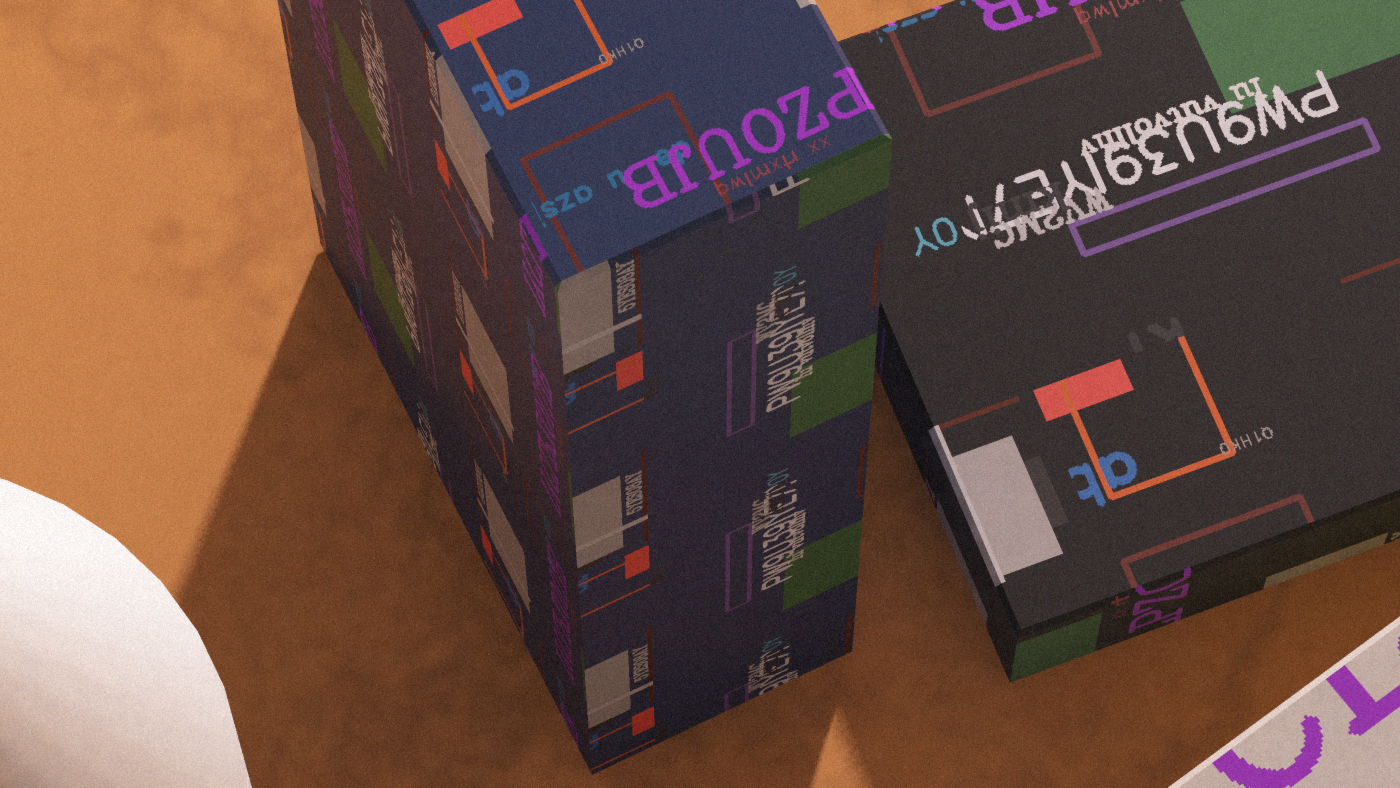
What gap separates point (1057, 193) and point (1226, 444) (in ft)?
0.14

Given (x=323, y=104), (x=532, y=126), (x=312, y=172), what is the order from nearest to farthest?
(x=532, y=126), (x=323, y=104), (x=312, y=172)

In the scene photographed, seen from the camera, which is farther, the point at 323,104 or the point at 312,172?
the point at 312,172

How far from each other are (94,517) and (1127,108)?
0.508ft

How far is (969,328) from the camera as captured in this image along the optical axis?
0.73 m

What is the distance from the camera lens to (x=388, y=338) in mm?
726

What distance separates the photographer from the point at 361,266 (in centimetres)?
71.9

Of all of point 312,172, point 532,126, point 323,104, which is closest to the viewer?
point 532,126

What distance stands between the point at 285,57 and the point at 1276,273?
0.482 ft

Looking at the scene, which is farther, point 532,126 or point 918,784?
point 918,784

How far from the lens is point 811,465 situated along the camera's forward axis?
65.2cm

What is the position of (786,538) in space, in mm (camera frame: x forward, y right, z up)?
(673, 11, -18)

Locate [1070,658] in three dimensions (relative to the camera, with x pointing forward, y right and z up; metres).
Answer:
(0.730, 0.051, -0.036)

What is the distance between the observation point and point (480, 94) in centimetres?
57.0

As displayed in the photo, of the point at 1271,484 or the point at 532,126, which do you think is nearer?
the point at 532,126

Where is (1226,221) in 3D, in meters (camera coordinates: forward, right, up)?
(0.733, 0.073, 0.024)

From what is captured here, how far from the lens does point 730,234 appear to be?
0.57m

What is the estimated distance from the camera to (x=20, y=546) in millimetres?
512

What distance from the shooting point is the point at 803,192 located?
1.872ft

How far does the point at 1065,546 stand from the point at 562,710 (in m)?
0.07

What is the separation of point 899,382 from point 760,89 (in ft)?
0.54

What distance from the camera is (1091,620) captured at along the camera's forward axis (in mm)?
717

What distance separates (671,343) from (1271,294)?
0.16m
